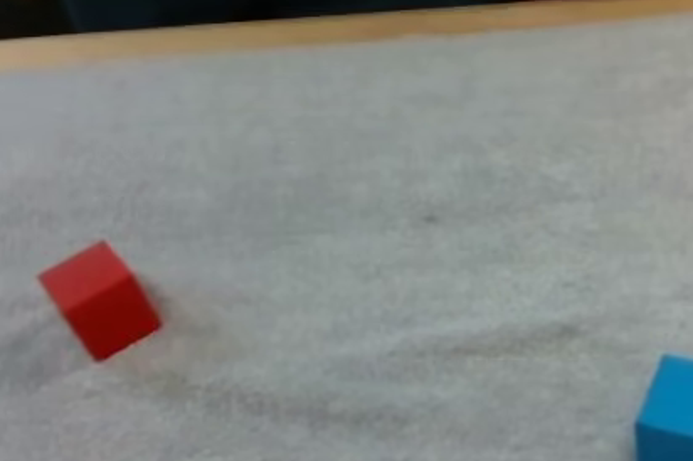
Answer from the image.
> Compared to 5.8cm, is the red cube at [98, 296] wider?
No
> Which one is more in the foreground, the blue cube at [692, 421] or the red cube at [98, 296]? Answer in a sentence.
The blue cube is in front.
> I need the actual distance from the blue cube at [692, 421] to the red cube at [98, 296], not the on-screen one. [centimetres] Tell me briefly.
roughly 31.0cm
